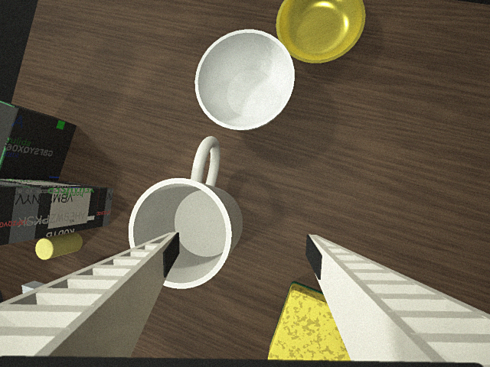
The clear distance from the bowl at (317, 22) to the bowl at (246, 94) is 0.009 m.
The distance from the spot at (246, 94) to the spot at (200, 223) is 0.144 m.
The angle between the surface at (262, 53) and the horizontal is 60 deg.
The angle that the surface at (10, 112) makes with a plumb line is 90 deg.
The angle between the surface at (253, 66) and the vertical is 50 deg.
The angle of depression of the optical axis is 79 deg.
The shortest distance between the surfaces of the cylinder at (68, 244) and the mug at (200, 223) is 0.112 m.
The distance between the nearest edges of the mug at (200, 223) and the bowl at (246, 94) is 0.012 m.
